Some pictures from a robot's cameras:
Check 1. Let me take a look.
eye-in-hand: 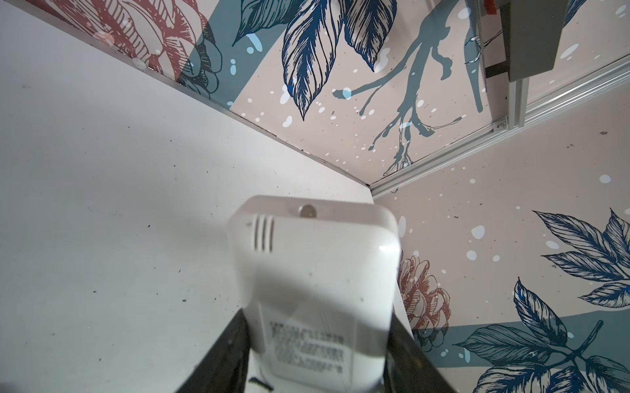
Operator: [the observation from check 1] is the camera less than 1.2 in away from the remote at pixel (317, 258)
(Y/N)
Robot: N
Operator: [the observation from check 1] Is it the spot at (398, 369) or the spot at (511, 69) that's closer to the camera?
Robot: the spot at (398, 369)
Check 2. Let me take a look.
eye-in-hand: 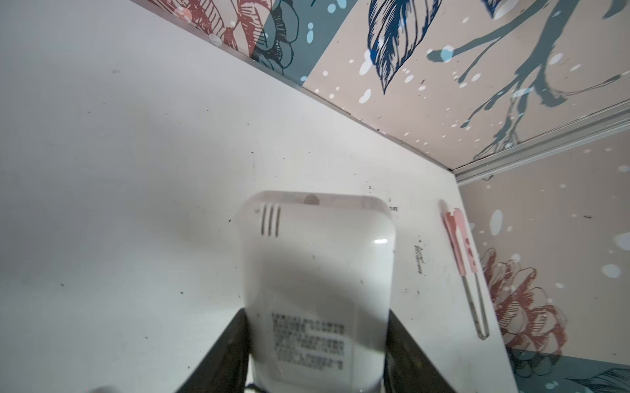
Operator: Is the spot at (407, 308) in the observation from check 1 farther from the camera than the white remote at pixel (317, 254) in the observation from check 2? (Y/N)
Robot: Y
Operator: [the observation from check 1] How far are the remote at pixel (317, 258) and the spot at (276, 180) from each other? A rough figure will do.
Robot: ~14 in
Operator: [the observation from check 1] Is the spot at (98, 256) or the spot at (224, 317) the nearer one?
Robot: the spot at (98, 256)
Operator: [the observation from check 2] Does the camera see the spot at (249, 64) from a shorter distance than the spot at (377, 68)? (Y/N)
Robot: Y
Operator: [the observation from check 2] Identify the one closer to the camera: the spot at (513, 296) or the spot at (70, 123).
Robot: the spot at (70, 123)
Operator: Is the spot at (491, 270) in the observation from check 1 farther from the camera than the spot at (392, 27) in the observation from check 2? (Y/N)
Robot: Y
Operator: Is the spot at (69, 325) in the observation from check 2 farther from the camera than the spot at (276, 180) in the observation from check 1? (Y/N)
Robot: N
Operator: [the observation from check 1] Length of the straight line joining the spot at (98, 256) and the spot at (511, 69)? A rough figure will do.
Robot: ~18 in
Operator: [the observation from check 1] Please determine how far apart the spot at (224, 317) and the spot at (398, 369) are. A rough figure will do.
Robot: ~9 in
